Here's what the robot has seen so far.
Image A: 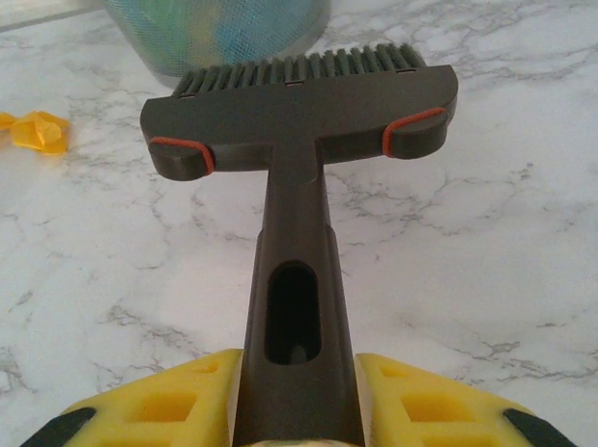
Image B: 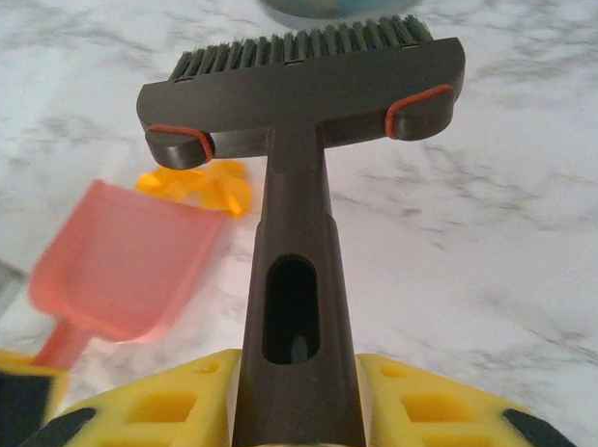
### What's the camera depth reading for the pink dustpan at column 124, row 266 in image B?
Approximately 32.9 centimeters.

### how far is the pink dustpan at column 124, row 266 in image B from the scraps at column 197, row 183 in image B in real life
Best guess: 9.8 centimeters.

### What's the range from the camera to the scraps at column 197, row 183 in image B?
Looks like 31.6 centimeters.

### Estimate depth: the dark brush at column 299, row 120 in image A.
That's 15.3 centimeters.

